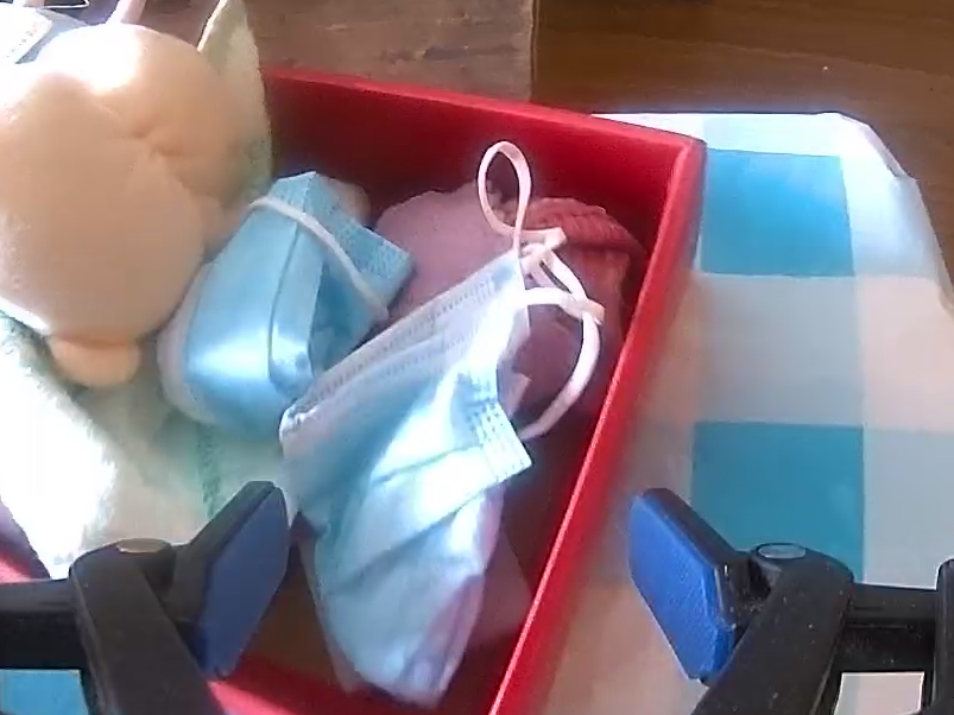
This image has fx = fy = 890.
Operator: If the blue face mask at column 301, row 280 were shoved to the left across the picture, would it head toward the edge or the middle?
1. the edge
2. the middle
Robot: 1.
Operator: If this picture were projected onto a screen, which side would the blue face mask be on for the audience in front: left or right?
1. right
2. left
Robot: 2.
